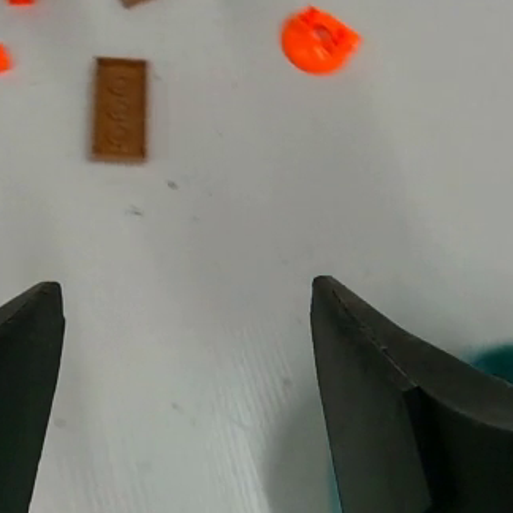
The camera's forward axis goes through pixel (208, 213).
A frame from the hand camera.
Locate the brown bricks relative to the gripper fingertips. Express the answer as x, y, z in inches on the camera axes x right, y down, z forward. -> (-1.9, -3.2, 8.6)
